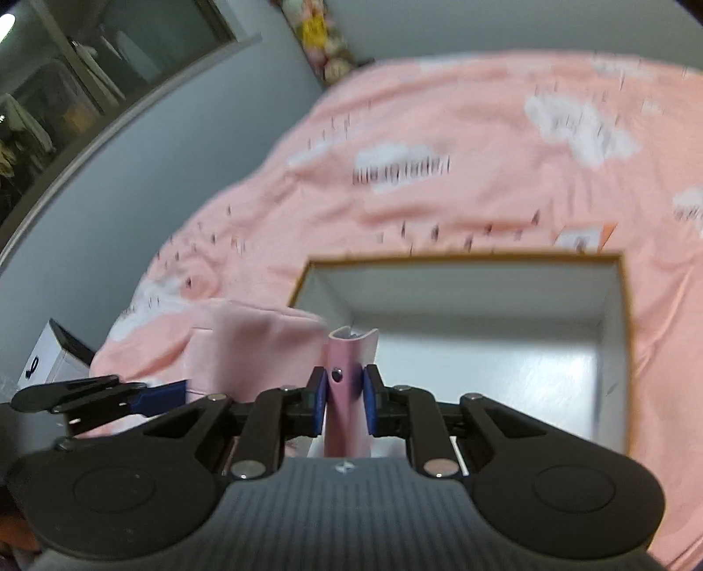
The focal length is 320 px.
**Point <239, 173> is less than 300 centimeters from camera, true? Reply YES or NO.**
YES

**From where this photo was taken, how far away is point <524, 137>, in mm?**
450

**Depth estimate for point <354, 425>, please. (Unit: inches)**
5.1

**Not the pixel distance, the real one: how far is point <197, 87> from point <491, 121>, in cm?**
129.9

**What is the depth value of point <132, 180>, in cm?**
103.5

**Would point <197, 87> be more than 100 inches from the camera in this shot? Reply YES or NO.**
NO

